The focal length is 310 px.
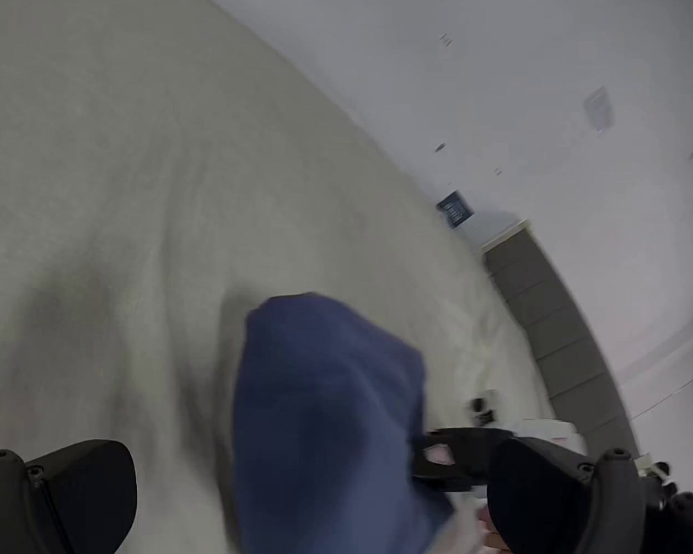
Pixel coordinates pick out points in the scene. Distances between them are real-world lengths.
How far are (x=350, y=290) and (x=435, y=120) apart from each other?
3.571 feet

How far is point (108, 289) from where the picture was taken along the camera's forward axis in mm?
122

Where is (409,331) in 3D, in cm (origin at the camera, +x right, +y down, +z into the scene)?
(7.6, 6.4, 36.9)

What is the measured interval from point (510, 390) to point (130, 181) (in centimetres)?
86.7

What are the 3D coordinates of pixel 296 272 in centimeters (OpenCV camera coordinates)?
(-4.0, -0.4, 25.0)

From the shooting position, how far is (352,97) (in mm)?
1038

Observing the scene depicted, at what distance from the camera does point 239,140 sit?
0.925 ft

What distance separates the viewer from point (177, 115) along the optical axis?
0.731 feet

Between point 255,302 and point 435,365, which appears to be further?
point 435,365

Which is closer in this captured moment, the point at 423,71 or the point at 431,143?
the point at 423,71

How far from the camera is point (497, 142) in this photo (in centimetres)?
118.6

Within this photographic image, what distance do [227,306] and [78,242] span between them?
9.4cm

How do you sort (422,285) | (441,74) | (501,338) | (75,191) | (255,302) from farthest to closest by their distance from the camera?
(441,74), (501,338), (422,285), (255,302), (75,191)

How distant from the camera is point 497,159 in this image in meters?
1.25

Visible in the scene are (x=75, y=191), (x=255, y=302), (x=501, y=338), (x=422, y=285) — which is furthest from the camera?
(x=501, y=338)

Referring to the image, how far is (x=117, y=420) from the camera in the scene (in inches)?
3.86

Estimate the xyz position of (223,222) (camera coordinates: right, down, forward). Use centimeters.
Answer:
(-8.7, -3.9, 20.9)

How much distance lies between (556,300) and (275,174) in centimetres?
126.5

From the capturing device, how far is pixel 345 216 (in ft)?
1.26

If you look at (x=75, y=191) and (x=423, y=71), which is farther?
(x=423, y=71)

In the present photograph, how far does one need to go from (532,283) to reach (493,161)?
56.0 cm

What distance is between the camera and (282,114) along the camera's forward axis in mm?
410

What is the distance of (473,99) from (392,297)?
1.09 m
